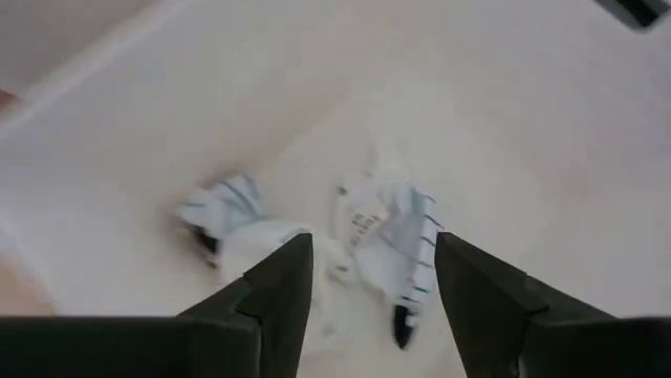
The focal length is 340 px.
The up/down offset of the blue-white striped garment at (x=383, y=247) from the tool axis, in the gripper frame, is 114 millimeters down.
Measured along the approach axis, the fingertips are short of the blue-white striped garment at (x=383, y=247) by 200 millimeters.
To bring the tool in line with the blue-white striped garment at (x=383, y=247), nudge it right.
